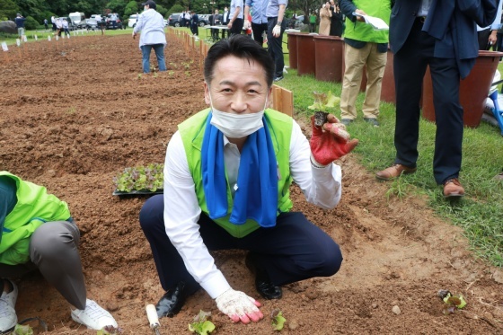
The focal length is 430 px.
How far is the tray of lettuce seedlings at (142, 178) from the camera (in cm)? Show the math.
Edges: (114, 179), (163, 178)
Actual size ~ 37.4 cm
Size in the image = sqrt((163 - 114)**2 + (179 - 178)**2) = 49 px
Depth = focal length * actual size / size in the image = 430 * 37.4 / 49 = 328.2 cm
